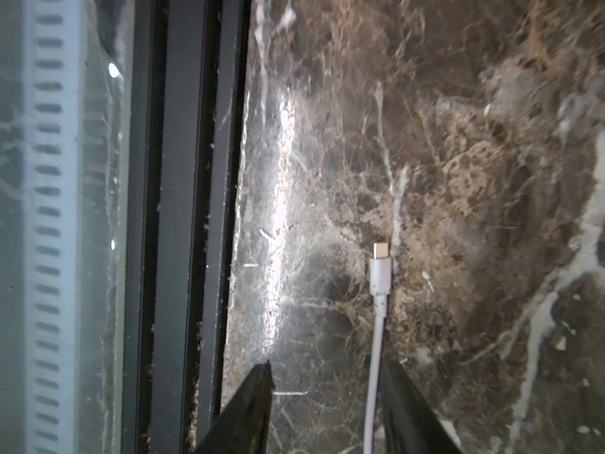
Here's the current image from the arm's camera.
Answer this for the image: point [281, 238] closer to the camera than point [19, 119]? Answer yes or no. yes
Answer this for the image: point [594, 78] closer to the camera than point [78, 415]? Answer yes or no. yes
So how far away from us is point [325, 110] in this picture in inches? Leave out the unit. 5.0
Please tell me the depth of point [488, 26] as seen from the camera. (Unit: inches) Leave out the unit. 4.2
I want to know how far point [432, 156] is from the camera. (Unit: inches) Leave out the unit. 4.6
